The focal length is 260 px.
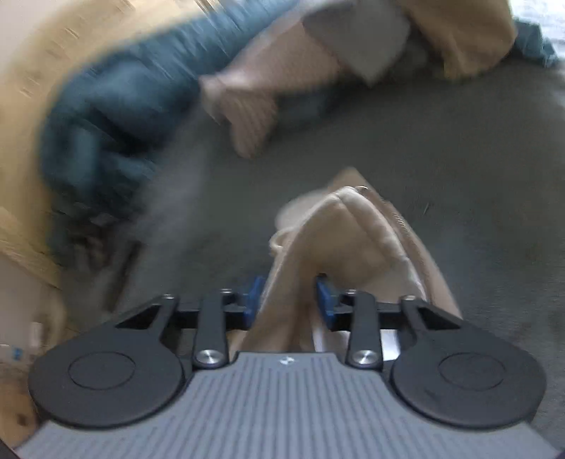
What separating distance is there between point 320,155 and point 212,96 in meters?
0.24

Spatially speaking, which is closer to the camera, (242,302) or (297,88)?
(242,302)

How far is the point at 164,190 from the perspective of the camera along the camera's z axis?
23.13 inches

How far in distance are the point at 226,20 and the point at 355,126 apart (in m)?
0.94

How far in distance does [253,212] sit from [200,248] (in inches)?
4.04

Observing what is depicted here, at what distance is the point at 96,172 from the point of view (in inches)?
25.32

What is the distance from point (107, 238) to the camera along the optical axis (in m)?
0.58

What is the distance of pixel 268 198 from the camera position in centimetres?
37.4

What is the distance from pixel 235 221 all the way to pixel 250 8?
111.7cm

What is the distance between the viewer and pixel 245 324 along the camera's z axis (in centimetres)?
9.2

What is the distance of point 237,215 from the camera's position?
39.0 cm

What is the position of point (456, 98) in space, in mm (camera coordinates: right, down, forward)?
(248, -186, 295)

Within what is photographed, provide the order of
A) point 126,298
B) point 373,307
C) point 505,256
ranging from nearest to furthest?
point 373,307, point 505,256, point 126,298

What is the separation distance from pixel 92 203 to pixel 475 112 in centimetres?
88.0

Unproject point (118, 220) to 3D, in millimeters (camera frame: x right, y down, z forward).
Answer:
(-470, -12, 622)

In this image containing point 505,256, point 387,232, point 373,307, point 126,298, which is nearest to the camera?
point 373,307

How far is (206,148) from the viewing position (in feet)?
1.92

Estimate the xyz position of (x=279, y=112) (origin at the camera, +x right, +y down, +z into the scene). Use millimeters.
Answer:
(-13, -194, 425)

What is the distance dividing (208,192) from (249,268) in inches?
8.43

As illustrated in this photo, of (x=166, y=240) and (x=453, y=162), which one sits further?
(x=166, y=240)

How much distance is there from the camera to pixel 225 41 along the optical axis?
817 millimetres

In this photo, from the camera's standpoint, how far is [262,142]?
0.46 metres
